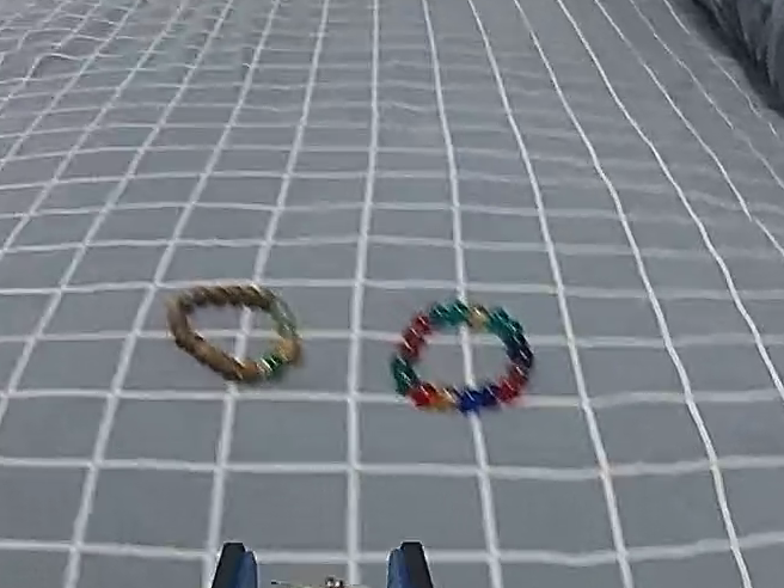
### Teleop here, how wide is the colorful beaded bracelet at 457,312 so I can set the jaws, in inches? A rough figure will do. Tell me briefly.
The colorful beaded bracelet at 457,312 is approximately 2 inches in width.

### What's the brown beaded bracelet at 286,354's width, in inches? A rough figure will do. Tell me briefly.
The physical width of the brown beaded bracelet at 286,354 comes out to 2 inches.

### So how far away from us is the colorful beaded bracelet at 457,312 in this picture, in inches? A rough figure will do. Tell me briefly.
The distance from the camera to the colorful beaded bracelet at 457,312 is 13 inches.

